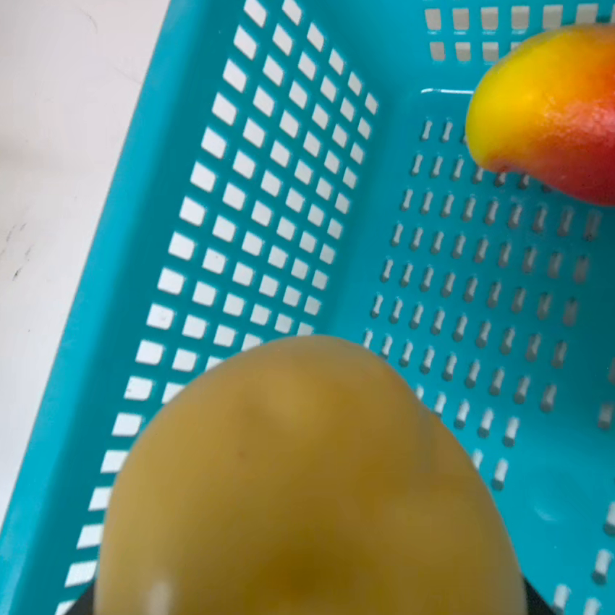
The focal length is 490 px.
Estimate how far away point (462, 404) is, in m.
0.189
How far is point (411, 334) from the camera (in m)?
0.200
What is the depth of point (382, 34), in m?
0.192
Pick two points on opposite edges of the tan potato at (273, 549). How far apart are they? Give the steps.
Real size ≈ 5.8 cm
Opposite edges: (102, 549), (512, 549)
Size in pixels = 512 - 102 = 410 px
